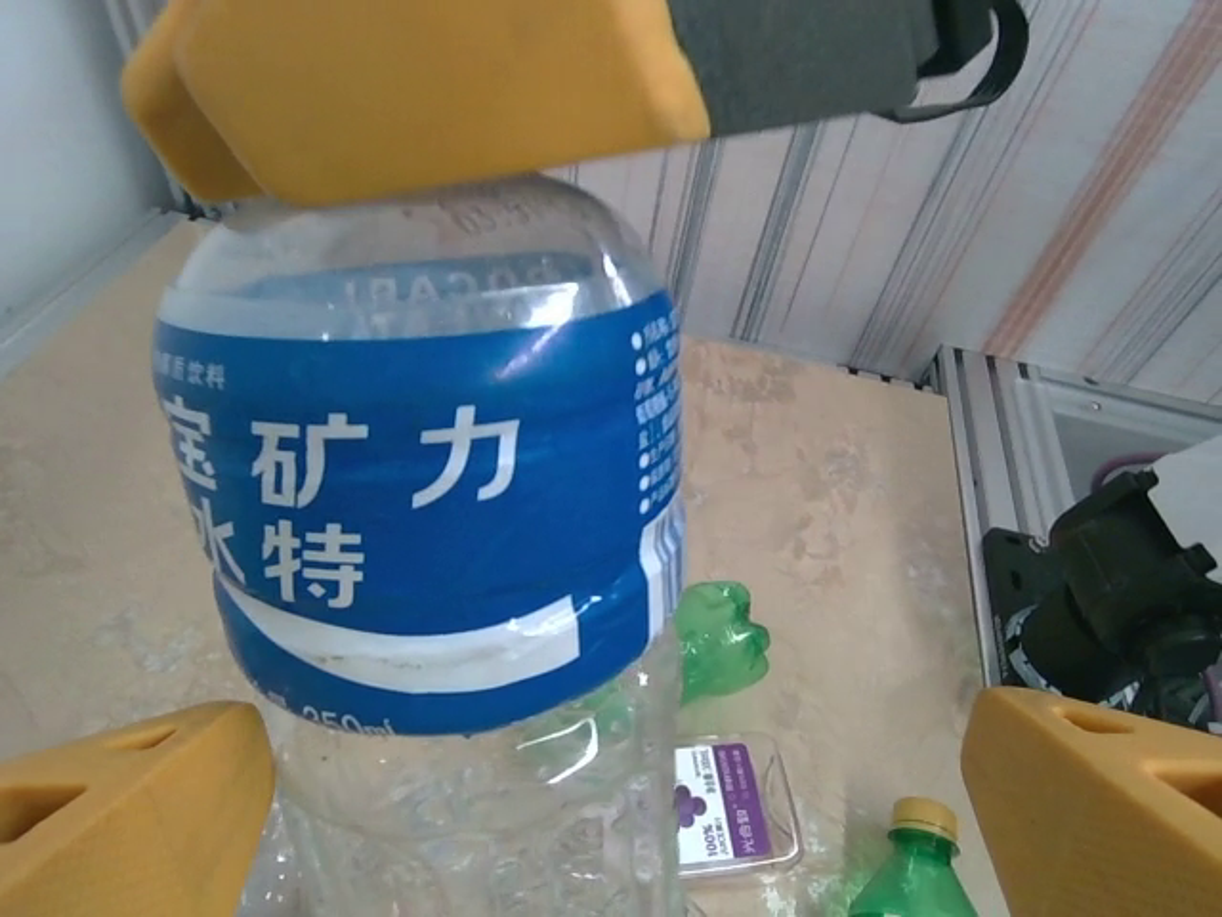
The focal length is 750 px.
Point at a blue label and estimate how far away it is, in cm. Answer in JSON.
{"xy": [440, 520], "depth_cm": 7.1}
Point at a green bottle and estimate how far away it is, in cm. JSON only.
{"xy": [913, 883], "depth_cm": 33.8}
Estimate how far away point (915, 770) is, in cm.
41.9
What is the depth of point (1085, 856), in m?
0.071
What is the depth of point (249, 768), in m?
0.090
